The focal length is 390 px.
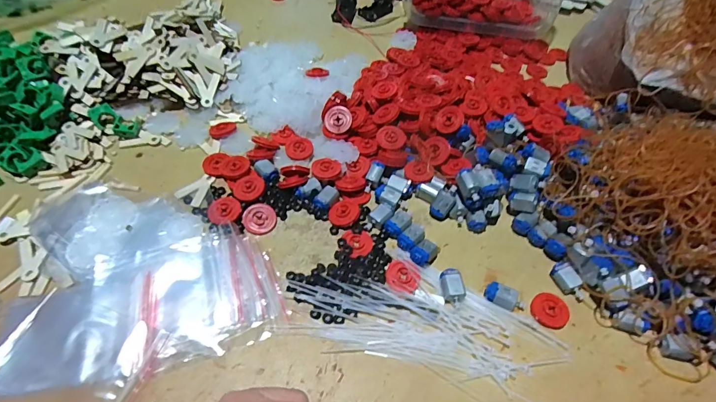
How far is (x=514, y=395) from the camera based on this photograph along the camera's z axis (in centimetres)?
31.3

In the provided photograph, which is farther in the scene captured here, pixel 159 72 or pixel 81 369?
pixel 159 72

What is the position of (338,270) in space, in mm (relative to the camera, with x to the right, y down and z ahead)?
(-18, 65, 366)

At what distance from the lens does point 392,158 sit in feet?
1.42

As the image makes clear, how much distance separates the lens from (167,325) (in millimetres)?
324

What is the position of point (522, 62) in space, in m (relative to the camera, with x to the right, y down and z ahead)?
(0.254, -0.215, 0.603)

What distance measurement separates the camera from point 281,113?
46.9 centimetres

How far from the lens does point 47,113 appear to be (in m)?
0.44

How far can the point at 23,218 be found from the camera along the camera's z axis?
38.0 centimetres

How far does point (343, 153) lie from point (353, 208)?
74 mm

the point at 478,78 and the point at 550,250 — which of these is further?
the point at 478,78

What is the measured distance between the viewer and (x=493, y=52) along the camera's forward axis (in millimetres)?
609

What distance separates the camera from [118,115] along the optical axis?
45.4 cm

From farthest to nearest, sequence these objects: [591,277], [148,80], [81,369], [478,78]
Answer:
[478,78]
[148,80]
[591,277]
[81,369]

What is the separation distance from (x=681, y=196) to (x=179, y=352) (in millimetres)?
444

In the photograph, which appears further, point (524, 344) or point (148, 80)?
point (148, 80)

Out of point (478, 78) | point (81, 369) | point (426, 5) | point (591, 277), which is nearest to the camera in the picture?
point (81, 369)

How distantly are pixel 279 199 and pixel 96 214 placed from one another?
0.18 meters

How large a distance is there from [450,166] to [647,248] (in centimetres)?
19.6

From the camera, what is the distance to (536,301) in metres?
0.36

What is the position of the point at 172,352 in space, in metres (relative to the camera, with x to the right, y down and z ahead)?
(-0.151, 0.124, 0.316)

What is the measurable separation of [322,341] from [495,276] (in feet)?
0.58

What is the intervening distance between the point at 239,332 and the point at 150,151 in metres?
0.25
